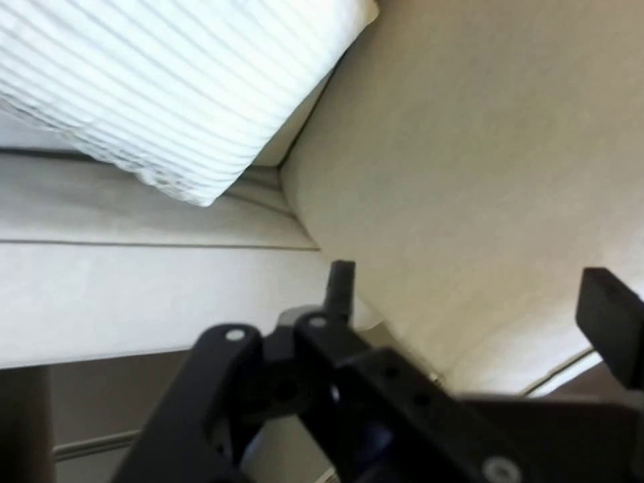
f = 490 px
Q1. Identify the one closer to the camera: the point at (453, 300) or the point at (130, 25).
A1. It looks like the point at (130, 25) is nearer.

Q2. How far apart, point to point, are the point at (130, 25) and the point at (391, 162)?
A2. I'd say 0.286 meters.

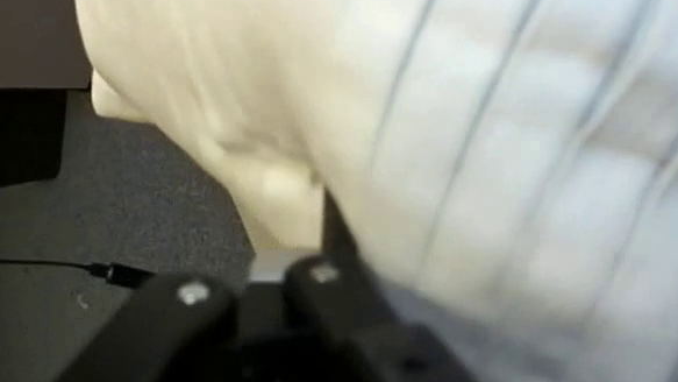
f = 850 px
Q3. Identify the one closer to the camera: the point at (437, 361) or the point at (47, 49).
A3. It looks like the point at (437, 361) is nearer.

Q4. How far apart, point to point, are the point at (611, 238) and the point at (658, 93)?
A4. I'd say 0.022 meters.

